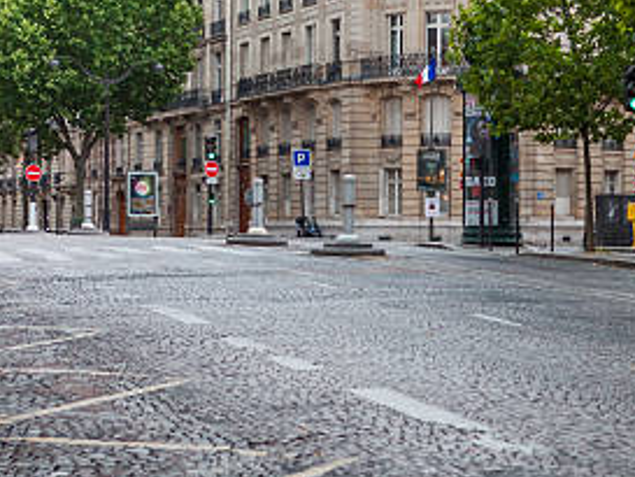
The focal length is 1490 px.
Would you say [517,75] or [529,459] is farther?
[517,75]

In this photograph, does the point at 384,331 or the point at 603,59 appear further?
the point at 603,59

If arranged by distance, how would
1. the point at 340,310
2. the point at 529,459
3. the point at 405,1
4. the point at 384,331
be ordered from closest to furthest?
1. the point at 529,459
2. the point at 384,331
3. the point at 340,310
4. the point at 405,1

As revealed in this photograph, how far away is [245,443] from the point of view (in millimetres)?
6939

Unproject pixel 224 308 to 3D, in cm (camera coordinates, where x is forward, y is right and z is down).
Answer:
(1499, -92, 69)

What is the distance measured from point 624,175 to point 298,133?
14.9m

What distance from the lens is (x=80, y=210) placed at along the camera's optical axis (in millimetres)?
65584

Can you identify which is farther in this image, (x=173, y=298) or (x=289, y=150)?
(x=289, y=150)

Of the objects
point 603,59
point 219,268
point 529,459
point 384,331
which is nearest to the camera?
point 529,459

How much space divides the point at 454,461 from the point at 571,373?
325cm

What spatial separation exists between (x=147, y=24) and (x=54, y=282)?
159ft

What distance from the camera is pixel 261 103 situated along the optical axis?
69.9 metres

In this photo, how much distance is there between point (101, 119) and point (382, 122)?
13.1m

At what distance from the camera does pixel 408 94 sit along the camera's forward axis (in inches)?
2408

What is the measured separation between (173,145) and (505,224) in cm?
3846

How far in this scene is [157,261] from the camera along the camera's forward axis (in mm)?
24749

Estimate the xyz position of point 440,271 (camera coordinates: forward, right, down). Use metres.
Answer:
(23.44, 1.94, 0.52)

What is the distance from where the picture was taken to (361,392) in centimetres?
860

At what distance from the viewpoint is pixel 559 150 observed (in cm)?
5946

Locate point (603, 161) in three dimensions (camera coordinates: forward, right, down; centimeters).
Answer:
(6064, 1179, -316)

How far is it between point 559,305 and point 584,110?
82.3 feet

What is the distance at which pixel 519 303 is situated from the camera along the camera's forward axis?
15805 mm

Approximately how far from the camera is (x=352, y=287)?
18411 mm
